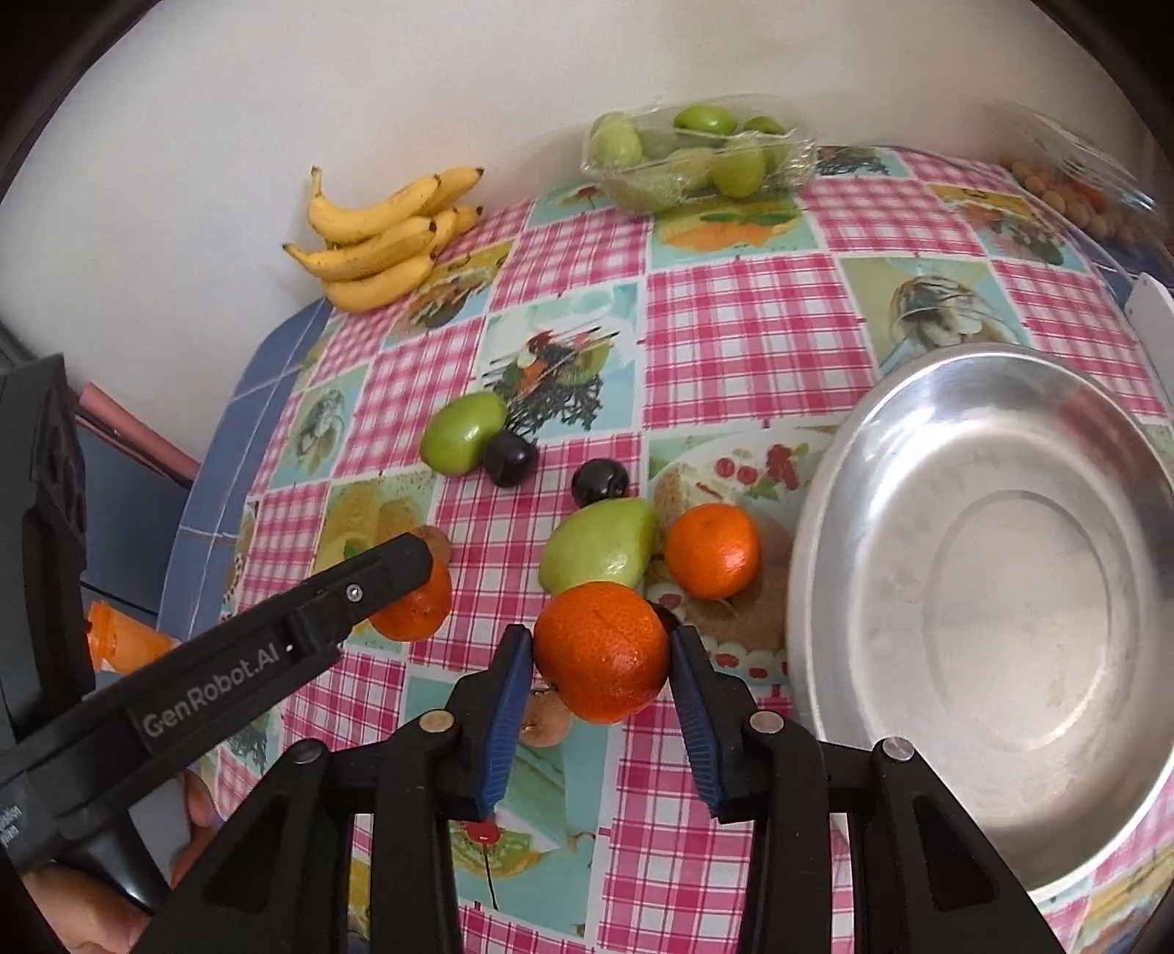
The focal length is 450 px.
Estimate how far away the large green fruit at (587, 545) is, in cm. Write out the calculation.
True size ≈ 4.4 cm
Opposite edges: (543, 550), (654, 539)
Apparent size = √((654 - 543)² + (550 - 539)²) = 112 px
Depth = focal length · true size / apparent size = 450 · 4.4 / 112 = 17.7 cm
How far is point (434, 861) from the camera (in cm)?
4.6
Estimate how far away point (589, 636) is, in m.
0.112
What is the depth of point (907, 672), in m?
0.137
